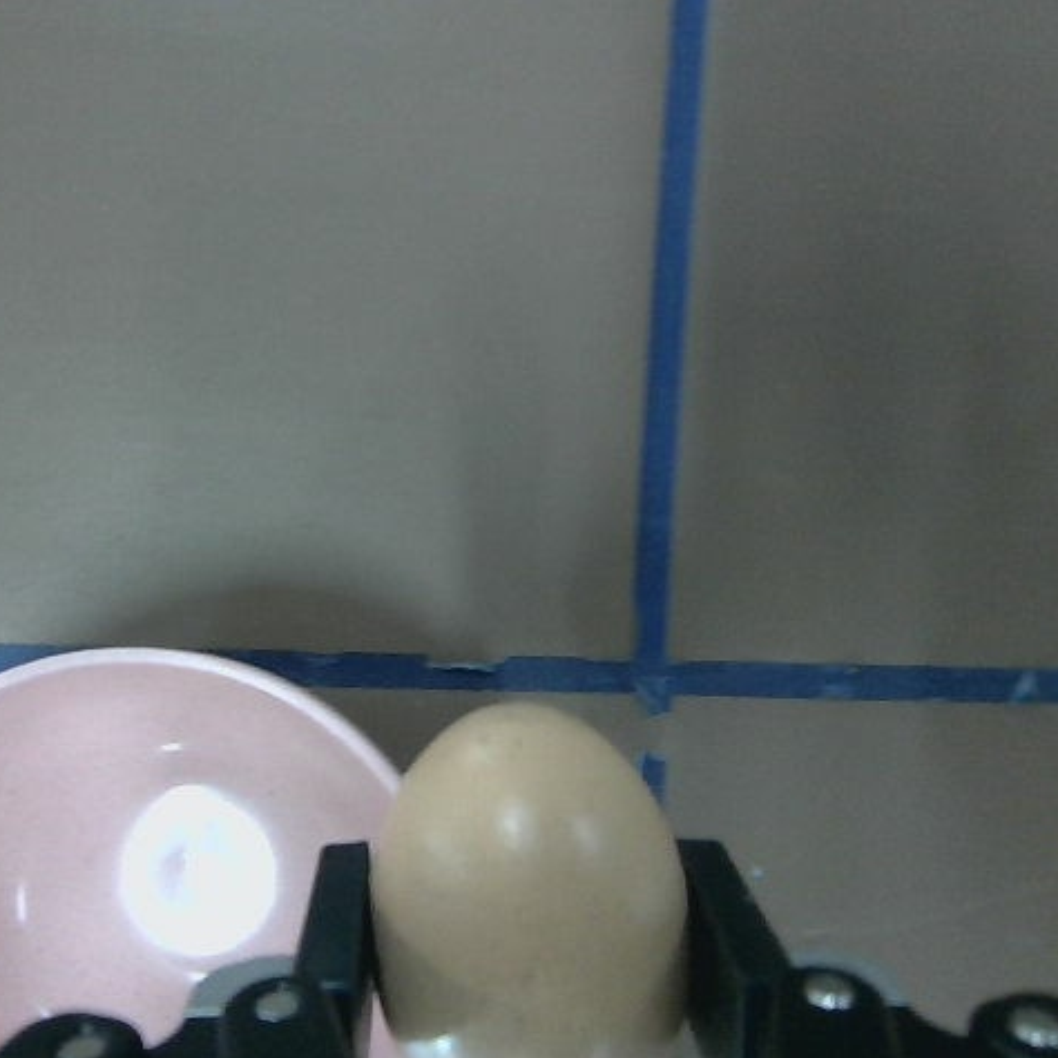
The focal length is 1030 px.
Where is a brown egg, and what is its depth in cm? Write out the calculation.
Position in the image: (527, 867)
Edges: (371, 885), (684, 885)
Span in the image = 684 - 371 = 313 px
Actual span ≈ 4.2 cm
Distance from the camera = focal length × actual span / span in the image = 1030 × 4.2 / 313 = 13.8 cm
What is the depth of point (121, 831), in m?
0.29
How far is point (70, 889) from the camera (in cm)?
29.0
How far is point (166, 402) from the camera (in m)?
0.30
